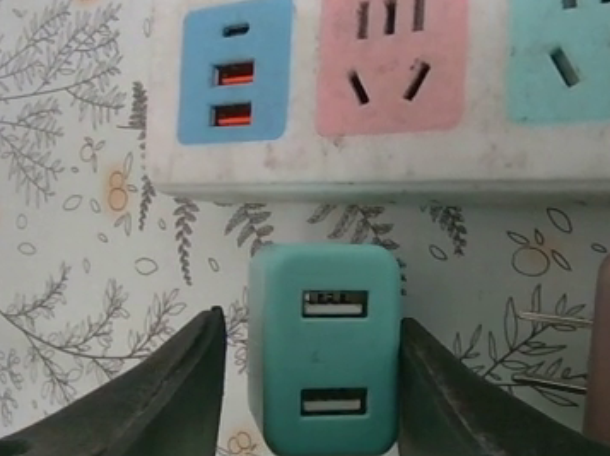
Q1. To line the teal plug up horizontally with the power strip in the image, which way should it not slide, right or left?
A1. Left.

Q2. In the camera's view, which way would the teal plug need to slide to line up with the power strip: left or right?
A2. Right.

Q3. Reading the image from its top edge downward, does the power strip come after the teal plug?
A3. No.

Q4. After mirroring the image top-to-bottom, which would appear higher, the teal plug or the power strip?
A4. The teal plug.

